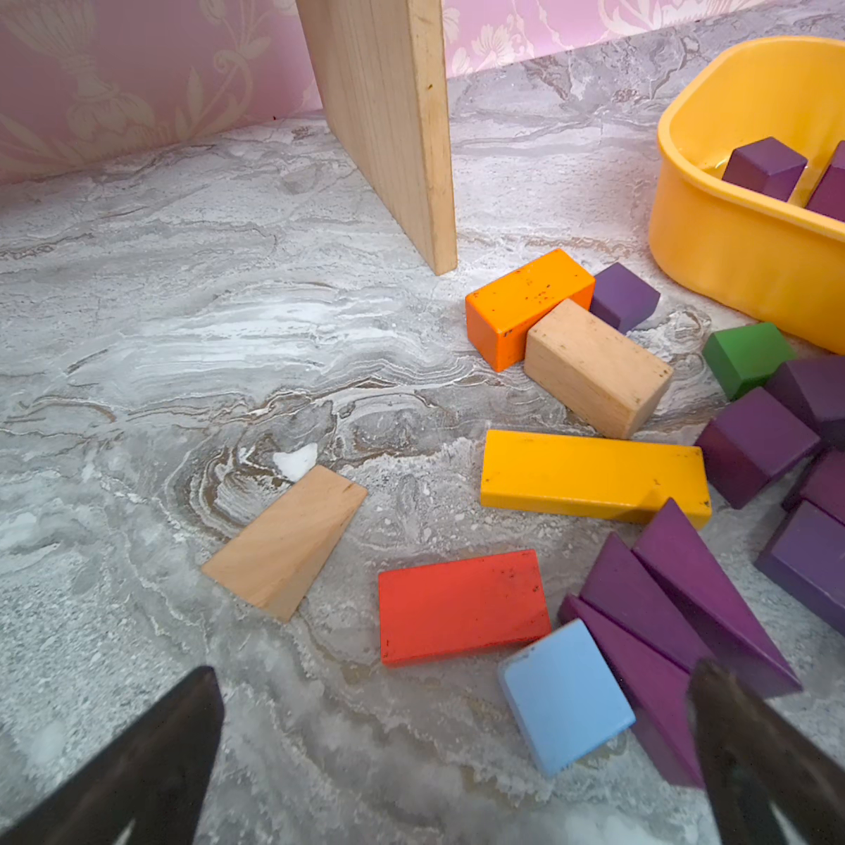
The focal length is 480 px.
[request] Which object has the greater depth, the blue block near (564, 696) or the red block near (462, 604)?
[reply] The red block is farther.
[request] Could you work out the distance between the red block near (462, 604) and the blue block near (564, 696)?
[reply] approx 4.4 cm
